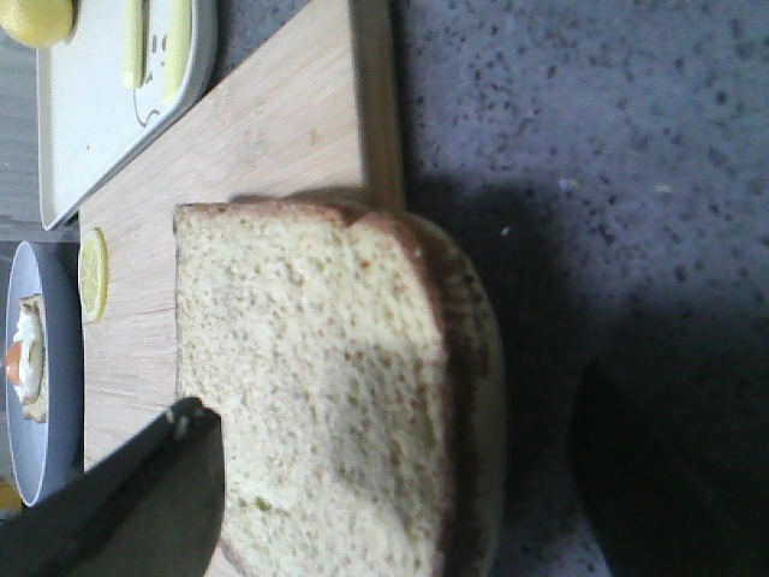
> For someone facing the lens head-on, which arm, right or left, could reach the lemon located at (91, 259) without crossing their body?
right
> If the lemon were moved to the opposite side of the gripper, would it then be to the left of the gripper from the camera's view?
no
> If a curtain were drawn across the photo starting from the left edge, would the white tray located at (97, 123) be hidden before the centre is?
yes
